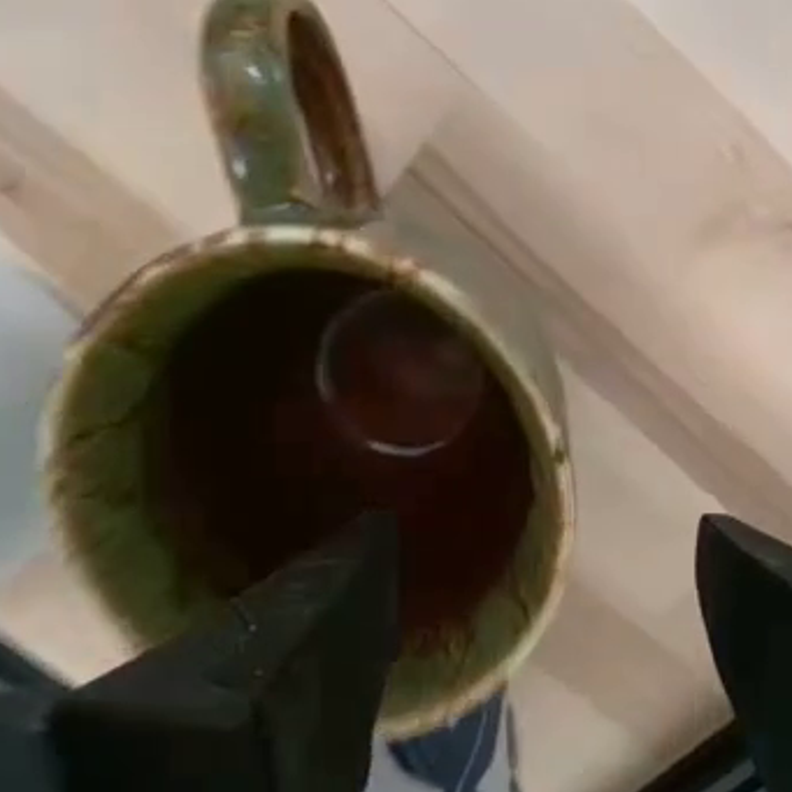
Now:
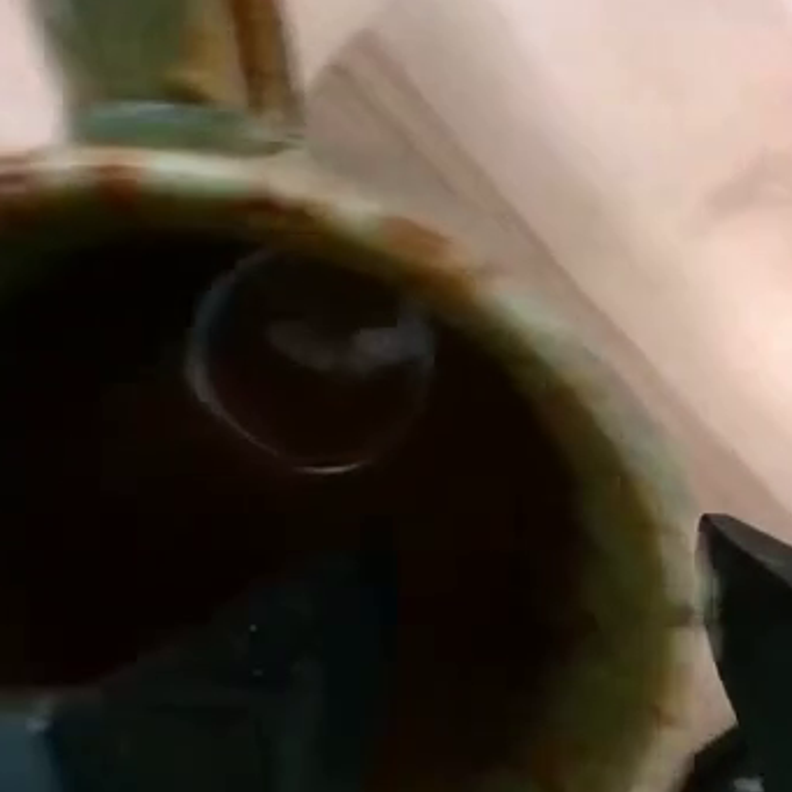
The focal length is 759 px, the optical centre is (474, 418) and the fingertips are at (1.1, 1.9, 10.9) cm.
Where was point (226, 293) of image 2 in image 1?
[343, 326]
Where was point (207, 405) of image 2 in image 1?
[332, 404]
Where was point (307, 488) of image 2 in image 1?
[402, 466]
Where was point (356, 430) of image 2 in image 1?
[434, 420]
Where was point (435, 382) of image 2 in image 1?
[483, 382]
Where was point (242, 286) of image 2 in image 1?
[351, 318]
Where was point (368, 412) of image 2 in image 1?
[443, 408]
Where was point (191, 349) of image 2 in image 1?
[322, 366]
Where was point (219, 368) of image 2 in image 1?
[341, 379]
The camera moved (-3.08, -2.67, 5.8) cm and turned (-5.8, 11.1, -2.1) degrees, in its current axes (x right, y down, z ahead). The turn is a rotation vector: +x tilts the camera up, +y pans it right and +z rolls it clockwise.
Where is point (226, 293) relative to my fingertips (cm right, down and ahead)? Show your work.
In image 1: (343, 326)
Lens distortion: small
With the camera's turn undone = (343, 326) rotated by (5.8, -11.1, 2.1) degrees = (185, 231)
Disparity in y = 231 - 293 = -62 px
Pixels from centre = 231 - 418 = -187 px
Depth = (focal length × move down - pixels from centre × move ahead) / disparity = (759 × (-2.67) - (-187) × 5.8) / (-62) = (-2026.53 - (-1084.6)) / (-62) = -941.93 / (-62) = 15.2 cm
Right of the camera = (x - centre x) × depth / focal length = (226 - 474) × 15.2 / 759 = -5.0 cm
Down from the camera = (y - centre y) × depth / focal length = (293 - 418) × 15.2 / 759 = -2.5 cm
From the fingertips = (right, down, depth) - fingertips = (-5.0, -2.5, 15.2) - (1.1, 1.9, 10.9) = (-6.1, -4.4, 4.3) cm
Between the fingers? no
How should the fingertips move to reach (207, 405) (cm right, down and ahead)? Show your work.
In image 1: (332, 404)
Lens distortion: small
With the camera's turn undone = (332, 404) rotated by (5.8, -11.1, 2.1) degrees = (172, 315)
Disparity in y = 315 - 405 = -90 px
Pixels from centre = 315 - 418 = -103 px
Depth = (focal length × move down - pixels from centre × move ahead) / disparity = (759 × (-2.67) - (-103) × 5.8) / (-90) = (-2026.53 - (-597.4)) / (-90) = -1429.13 / (-90) = 15.9 cm
Right of the camera = (x - centre x) × depth / focal length = (207 - 474) × 15.9 / 759 = -5.6 cm
Down from the camera = (y - centre y) × depth / focal length = (405 - 418) × 15.9 / 759 = -0.3 cm
From the fingertips = (right, down, depth) - fingertips = (-5.6, -0.3, 15.9) - (1.1, 1.9, 10.9) = (-6.7, -2.2, 5.0) cm
Between the fingers? no
